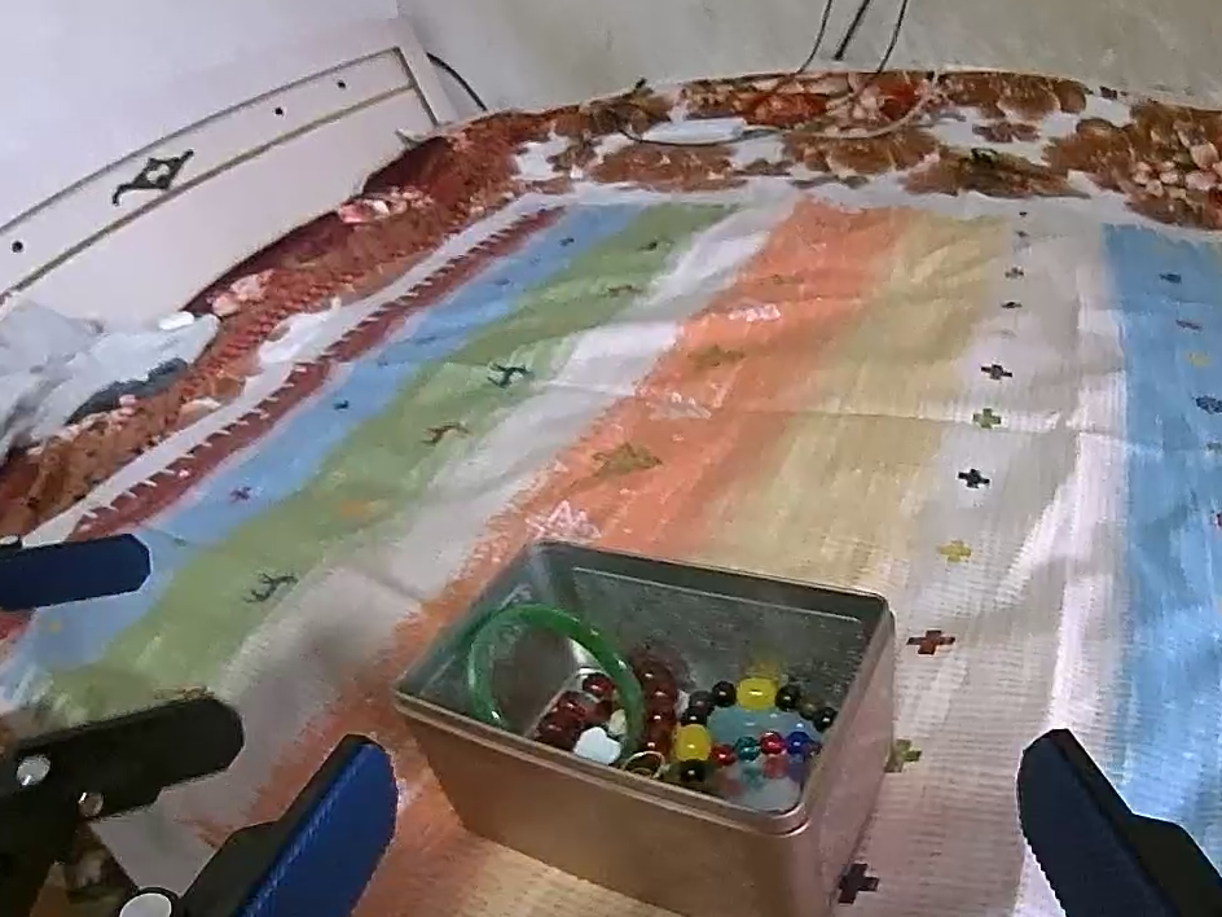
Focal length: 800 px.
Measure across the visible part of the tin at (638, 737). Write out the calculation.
Actual span ≈ 11.6 cm
Edges: (604, 887), (679, 560)
Span in the image = √((679 - 604)² + (887 - 560)²) = 335 px
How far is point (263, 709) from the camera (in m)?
0.32
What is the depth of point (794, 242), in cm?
70.0
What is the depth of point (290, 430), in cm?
56.0
